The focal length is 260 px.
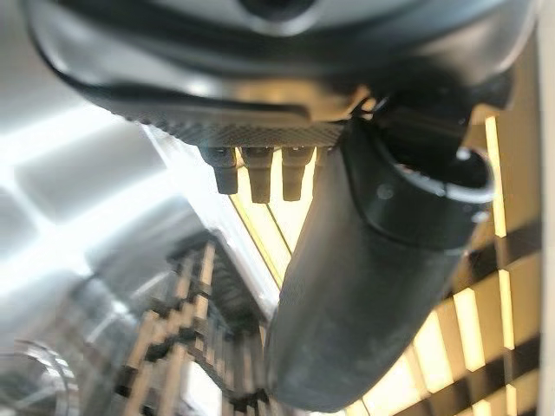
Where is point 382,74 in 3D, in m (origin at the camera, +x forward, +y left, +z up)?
(0.047, -0.016, 0.026)

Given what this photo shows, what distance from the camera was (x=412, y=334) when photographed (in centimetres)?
6.7

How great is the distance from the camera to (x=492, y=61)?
0.151ft

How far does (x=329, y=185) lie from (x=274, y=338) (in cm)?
6.2

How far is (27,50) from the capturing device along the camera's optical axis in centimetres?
30.8

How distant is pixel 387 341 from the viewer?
0.068 m

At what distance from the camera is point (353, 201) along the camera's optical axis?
0.055 metres

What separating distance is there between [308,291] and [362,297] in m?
0.016

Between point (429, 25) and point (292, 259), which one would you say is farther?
point (292, 259)

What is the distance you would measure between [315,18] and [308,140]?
0.047 meters

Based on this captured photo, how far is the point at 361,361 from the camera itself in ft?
0.243

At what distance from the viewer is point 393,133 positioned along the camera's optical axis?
0.175 feet

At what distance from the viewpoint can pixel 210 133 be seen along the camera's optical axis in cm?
7.8

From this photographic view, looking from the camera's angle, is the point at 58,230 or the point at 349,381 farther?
the point at 58,230

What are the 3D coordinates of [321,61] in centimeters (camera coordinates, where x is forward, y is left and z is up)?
(4.4, -0.5, 2.7)

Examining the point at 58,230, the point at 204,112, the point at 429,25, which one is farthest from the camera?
the point at 58,230

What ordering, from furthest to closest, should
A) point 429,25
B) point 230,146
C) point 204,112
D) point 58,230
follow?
point 58,230 → point 230,146 → point 204,112 → point 429,25

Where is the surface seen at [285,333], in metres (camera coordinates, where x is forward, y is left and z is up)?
(0.086, 0.002, -0.037)

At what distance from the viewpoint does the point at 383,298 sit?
0.060 metres

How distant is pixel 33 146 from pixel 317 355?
18.31 inches

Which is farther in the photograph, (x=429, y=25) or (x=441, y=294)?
(x=441, y=294)

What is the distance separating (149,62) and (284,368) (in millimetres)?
93

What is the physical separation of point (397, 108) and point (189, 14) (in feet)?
0.129
